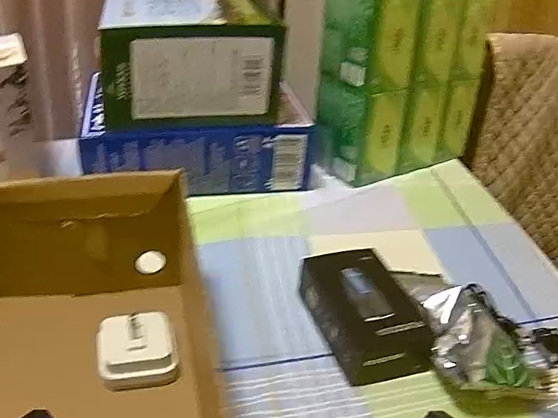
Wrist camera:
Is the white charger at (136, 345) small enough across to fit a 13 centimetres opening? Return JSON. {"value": true}
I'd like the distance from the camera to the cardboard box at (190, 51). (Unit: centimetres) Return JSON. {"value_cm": 54.9}
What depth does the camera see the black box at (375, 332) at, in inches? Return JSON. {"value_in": 17.7}
